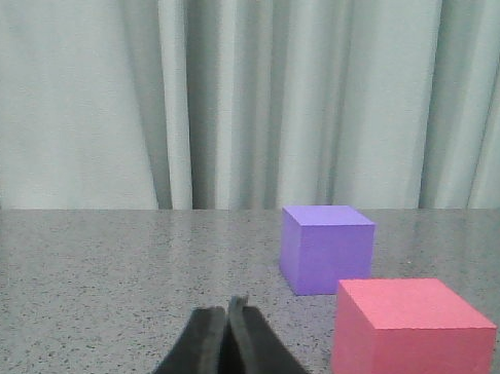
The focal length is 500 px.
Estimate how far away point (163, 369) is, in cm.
8.8
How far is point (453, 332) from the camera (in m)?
0.237
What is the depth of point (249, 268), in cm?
45.9
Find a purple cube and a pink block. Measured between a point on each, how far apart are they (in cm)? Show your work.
Purple cube: pixel (327, 241), depth ≈ 39.5 cm
Pink block: pixel (414, 346), depth ≈ 23.8 cm
Gap in the image plane ≈ 4.4 cm
Depth gap = 39.5 - 23.8 = 15.7 cm
Distance = √(gap in the image plane² + depth gap²) = √(4.4² + 15.7²) = 16.3 cm
